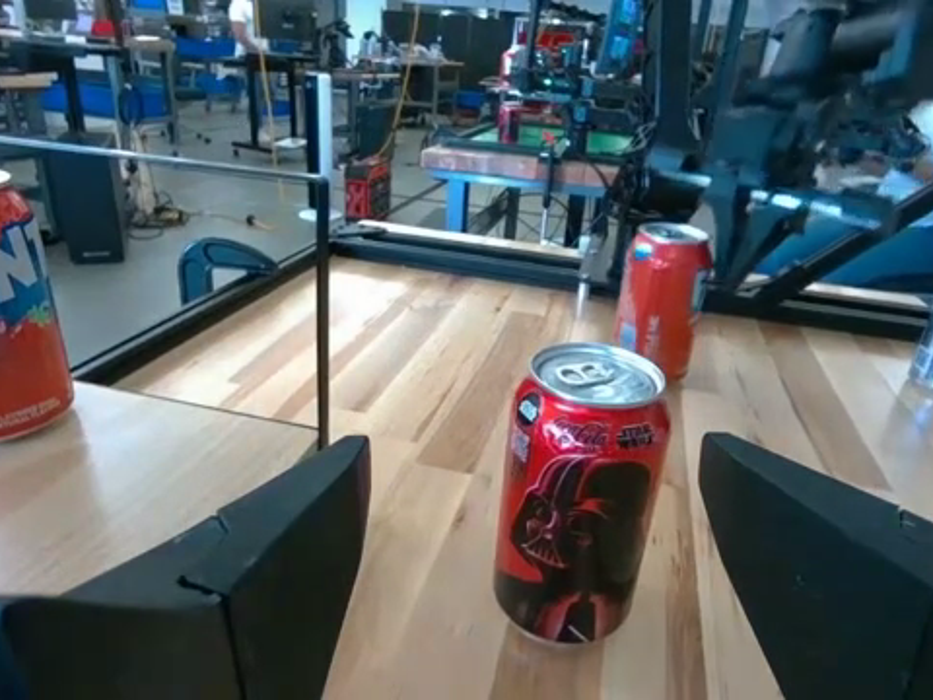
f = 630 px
(1) Measure how far the table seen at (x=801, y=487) and the dark red can seen at (x=582, y=494) are from each other. I need it in inches.
Solution: Measured in 3D, the distance from the table to the dark red can is 6.3 inches.
(2) gripper aperture needed for the dark red can? I need it in inches.
Solution: In reality, the dark red can is 2.4 inches wide.
(3) how big is the dark red can lengthwise
I need it in inches.
Solution: A ruler laid along the dark red can would read about 5.1 inches.
(4) Estimate the camera's range to the dark red can. I need it in inches.
Solution: The dark red can is at a depth of 9.4 inches.
